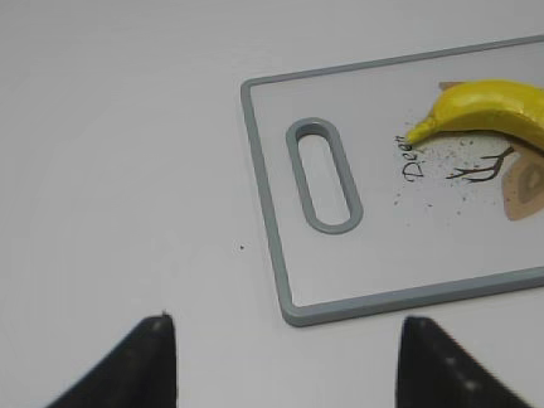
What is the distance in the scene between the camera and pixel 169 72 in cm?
53.1

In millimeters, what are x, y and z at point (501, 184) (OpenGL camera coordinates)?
(159, 14, -427)

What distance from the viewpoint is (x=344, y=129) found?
0.47 m

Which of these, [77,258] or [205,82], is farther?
[205,82]

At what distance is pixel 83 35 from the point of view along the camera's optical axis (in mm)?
570

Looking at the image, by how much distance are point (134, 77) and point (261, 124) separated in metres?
0.13

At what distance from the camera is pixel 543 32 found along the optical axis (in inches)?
20.98

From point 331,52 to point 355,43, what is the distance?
0.078 feet

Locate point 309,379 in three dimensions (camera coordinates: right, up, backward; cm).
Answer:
(2.1, -10.0, -35.5)

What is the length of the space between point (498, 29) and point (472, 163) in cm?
16.7

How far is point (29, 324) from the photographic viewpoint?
0.39 m

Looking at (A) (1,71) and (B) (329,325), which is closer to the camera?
(B) (329,325)

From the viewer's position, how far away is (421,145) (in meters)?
0.45

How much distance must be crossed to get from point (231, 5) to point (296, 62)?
0.348 ft

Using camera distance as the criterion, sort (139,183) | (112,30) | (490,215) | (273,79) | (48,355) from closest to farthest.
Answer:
(48,355)
(490,215)
(139,183)
(273,79)
(112,30)

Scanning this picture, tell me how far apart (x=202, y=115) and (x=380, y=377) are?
0.824 ft

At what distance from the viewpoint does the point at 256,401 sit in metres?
0.35

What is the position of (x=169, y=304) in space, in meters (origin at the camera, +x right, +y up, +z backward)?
(-0.065, -0.063, -0.391)

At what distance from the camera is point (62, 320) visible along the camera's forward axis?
0.39 metres

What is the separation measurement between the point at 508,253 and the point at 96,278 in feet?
0.87

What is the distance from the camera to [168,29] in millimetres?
569

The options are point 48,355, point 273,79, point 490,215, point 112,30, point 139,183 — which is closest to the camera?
point 48,355
